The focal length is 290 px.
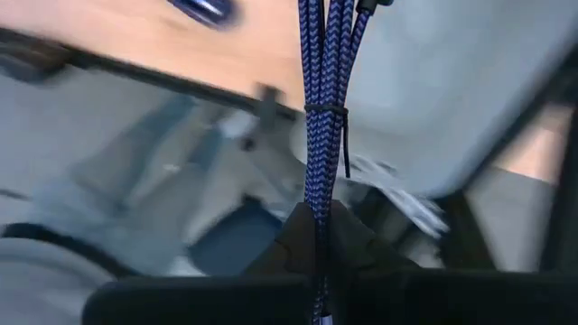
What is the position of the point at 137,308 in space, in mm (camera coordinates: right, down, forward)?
(-18, 17, 35)

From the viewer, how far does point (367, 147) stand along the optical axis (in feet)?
0.966

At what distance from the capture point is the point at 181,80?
1.064ft

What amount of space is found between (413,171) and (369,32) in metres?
0.130

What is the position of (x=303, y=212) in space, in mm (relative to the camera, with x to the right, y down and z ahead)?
(5, 15, 90)

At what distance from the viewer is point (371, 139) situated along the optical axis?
0.300 meters

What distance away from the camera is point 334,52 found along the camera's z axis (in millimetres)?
81

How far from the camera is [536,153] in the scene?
0.313 meters

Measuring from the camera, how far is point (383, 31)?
0.843 ft

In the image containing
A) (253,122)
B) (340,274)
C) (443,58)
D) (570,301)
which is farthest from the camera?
(253,122)

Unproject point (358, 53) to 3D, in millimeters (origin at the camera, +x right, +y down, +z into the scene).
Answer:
(68, -104, 273)

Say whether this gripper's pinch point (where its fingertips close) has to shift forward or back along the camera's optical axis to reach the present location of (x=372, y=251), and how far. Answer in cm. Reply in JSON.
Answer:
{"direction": "back", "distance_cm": 4.1}

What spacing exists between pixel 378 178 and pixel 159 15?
0.264 metres

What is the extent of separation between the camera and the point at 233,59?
0.300 meters

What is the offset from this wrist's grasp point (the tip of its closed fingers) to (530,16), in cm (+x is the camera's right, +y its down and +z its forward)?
(14.2, -11.1, 7.2)

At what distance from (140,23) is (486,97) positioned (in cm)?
31.9

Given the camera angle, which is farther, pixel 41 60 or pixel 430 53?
pixel 41 60

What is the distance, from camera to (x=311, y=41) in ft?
0.274

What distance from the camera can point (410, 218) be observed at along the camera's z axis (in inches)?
10.62

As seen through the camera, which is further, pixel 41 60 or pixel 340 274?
pixel 41 60

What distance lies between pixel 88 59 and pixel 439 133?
37.6 centimetres

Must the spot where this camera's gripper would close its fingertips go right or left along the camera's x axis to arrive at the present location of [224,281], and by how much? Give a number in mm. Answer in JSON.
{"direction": "left", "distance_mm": 18}

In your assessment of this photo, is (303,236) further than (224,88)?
No

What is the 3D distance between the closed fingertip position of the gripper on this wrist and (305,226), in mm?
29

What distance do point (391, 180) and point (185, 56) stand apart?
244mm

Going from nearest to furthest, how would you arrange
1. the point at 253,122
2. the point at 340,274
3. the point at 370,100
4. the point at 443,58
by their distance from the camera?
1. the point at 340,274
2. the point at 443,58
3. the point at 370,100
4. the point at 253,122

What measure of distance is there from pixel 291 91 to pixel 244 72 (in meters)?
0.053
